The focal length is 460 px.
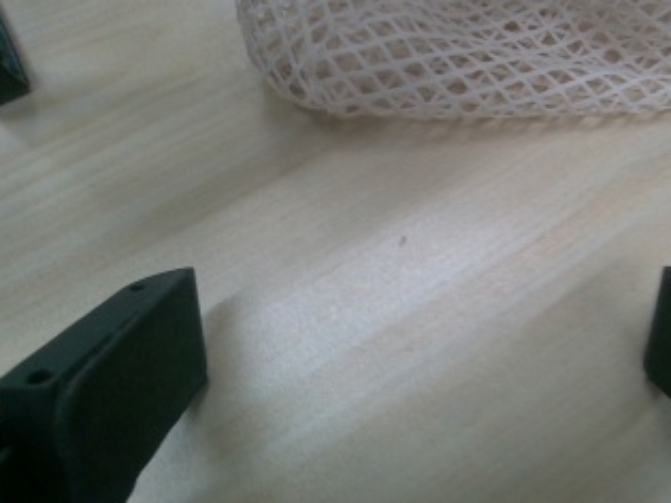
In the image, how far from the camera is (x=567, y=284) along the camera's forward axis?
0.333 ft

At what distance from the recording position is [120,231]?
11.6cm

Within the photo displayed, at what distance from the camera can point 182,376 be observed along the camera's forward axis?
0.08m

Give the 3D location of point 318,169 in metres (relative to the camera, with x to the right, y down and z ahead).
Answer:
(-0.004, -0.021, 0.118)

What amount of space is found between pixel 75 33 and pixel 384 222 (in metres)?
0.11

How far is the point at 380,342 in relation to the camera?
0.10 m

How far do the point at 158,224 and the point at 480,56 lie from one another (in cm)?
8.9

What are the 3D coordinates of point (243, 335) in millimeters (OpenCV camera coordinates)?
(-20, 18, 104)

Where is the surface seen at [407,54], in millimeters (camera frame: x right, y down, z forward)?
(17, -47, 108)

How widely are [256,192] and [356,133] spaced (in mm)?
30

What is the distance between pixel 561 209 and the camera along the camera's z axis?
10.8cm

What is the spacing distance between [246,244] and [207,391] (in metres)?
0.03

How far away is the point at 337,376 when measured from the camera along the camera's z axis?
99 mm

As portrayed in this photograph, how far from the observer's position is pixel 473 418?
9.3cm

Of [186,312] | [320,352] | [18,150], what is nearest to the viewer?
[186,312]

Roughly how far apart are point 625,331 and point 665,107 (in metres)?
0.06

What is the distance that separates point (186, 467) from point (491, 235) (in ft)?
0.27

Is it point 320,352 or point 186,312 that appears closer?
point 186,312

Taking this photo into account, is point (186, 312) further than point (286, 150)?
No

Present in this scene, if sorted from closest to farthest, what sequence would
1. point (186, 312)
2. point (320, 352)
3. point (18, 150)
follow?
1. point (186, 312)
2. point (320, 352)
3. point (18, 150)

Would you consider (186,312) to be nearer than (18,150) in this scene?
Yes

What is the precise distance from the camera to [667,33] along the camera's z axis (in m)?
0.12

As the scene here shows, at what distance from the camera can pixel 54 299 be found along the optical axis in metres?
0.11
